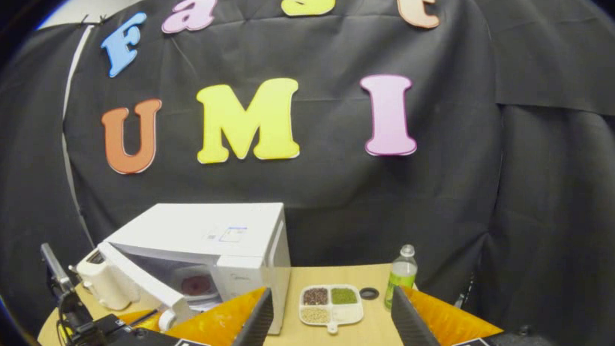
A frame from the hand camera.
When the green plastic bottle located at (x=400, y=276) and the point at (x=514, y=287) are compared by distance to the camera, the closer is the green plastic bottle located at (x=400, y=276).
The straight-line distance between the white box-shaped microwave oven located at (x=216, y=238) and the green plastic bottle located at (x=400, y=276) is 0.403 metres.
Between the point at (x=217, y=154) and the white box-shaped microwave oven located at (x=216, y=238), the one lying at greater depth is the point at (x=217, y=154).
